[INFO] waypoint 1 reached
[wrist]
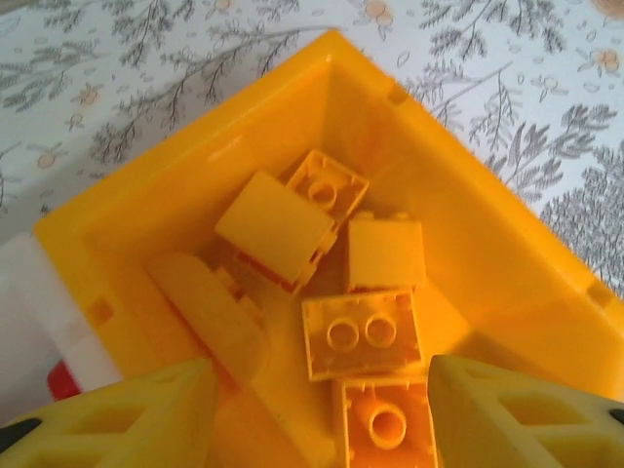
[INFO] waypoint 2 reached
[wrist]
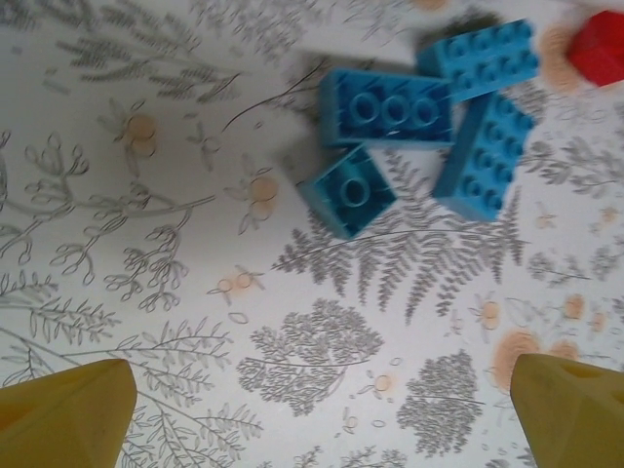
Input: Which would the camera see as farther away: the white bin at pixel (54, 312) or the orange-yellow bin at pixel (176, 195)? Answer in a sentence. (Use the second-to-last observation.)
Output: Between the white bin at pixel (54, 312) and the orange-yellow bin at pixel (176, 195), the object deeper in the scene is the orange-yellow bin.
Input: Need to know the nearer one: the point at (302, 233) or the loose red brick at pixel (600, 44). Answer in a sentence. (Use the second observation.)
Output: Of the point at (302, 233) and the loose red brick at pixel (600, 44), the lower depth value goes to the point at (302, 233).
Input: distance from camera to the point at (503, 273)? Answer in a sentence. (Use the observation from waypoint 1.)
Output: Relative to the camera, the point at (503, 273) sits at a depth of 13.7 cm.
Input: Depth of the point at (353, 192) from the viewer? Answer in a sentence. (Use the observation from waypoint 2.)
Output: Seen from the camera, the point at (353, 192) lies at a depth of 17.5 cm.
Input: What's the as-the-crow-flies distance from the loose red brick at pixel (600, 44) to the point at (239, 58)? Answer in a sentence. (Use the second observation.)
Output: In the real scene, the loose red brick at pixel (600, 44) and the point at (239, 58) are separated by 21.2 cm, point to point.
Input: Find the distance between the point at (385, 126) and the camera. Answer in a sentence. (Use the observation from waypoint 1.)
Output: The point at (385, 126) lies at roughly 13.8 cm from the camera.
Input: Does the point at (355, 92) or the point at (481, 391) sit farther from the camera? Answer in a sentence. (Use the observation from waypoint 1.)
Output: Of the point at (355, 92) and the point at (481, 391), the camera is farther from the point at (355, 92).
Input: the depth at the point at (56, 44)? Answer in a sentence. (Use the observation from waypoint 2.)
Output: Looking through the camera, the point at (56, 44) is about 14.8 cm away.
